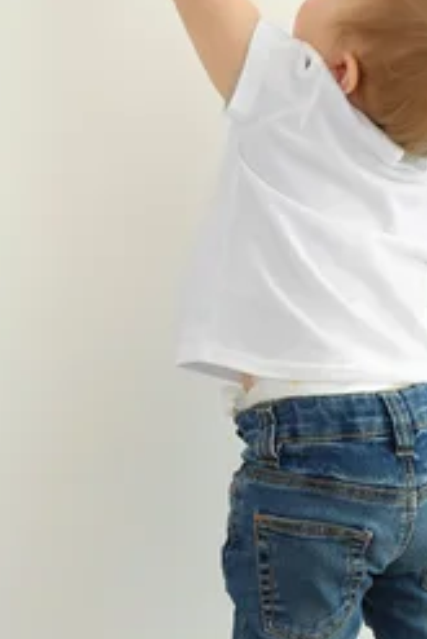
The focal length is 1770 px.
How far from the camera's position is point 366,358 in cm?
150

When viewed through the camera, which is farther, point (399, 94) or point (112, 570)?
point (112, 570)

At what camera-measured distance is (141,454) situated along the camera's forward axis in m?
1.66

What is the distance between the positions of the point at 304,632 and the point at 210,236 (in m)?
0.34

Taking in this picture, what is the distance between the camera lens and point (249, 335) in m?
1.49

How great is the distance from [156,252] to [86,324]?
0.09 meters

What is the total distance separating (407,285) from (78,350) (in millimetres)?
307

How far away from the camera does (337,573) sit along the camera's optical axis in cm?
149

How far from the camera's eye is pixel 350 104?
1453 millimetres

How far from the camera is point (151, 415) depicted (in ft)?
5.42

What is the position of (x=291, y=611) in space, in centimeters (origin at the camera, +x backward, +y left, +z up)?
(-150, -7, -24)

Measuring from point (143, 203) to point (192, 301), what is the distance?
128 mm

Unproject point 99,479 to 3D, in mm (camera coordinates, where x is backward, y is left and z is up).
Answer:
(-1656, 105, -148)

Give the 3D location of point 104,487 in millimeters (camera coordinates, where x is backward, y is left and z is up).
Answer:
(-1659, 100, -155)

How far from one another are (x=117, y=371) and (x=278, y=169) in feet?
0.89

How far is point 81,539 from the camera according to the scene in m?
1.66

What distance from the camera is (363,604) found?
1.62 meters

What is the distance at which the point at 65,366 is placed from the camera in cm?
162

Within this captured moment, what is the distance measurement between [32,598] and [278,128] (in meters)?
0.51
